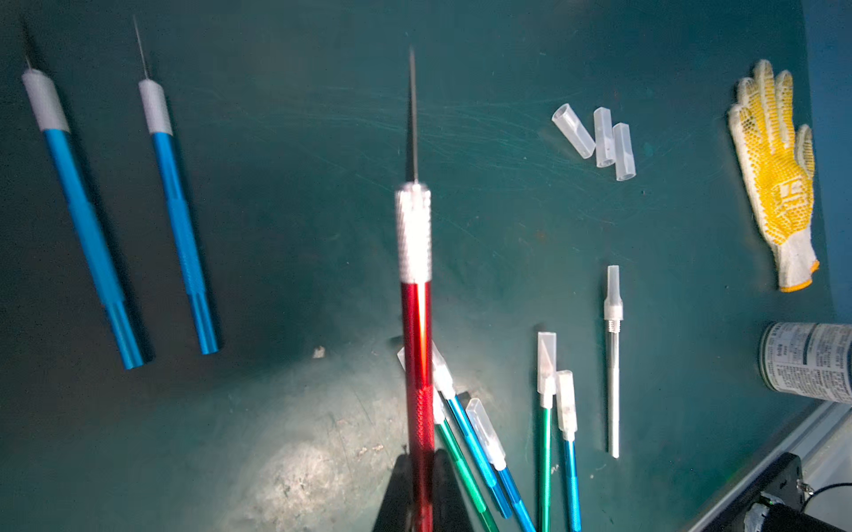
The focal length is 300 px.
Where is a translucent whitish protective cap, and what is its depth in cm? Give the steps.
Pixel: (566, 120)
Edges: (557, 109), (593, 152)
Size in pixels = √((593 - 557)² + (152 - 109)²) = 56 px
True size ≈ 4.1 cm
Distance from the camera = focal length × true size / size in pixels = 300 × 4.1 / 56 = 22.0 cm
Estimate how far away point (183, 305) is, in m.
0.136
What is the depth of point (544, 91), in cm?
20.8
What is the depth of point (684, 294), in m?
0.271
